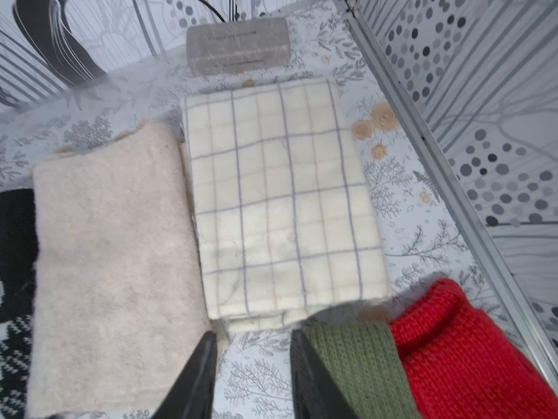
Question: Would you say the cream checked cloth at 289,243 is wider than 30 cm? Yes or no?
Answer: no

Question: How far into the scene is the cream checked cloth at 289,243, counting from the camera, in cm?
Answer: 26.5

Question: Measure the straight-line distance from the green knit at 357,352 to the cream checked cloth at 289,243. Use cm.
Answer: 11.7

